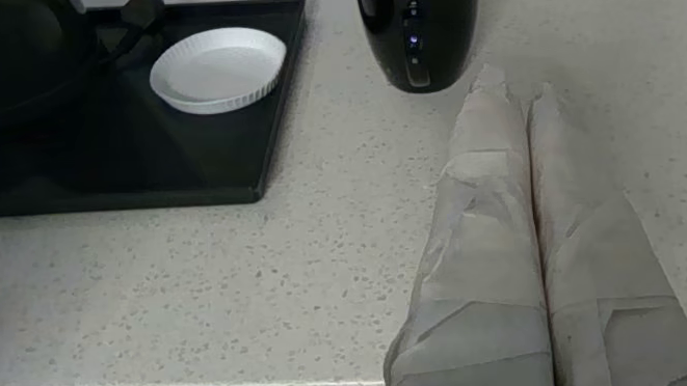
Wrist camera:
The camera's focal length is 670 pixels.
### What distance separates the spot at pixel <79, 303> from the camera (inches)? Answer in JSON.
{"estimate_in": 16.0}

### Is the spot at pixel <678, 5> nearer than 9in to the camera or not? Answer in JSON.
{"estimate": false}

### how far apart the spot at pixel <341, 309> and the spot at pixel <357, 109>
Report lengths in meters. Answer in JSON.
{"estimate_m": 0.163}

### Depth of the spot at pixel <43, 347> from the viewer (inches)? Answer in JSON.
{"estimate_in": 15.4}

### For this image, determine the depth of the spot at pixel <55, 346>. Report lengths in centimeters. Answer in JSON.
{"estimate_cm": 39.0}

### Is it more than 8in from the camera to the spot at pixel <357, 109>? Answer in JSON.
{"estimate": true}

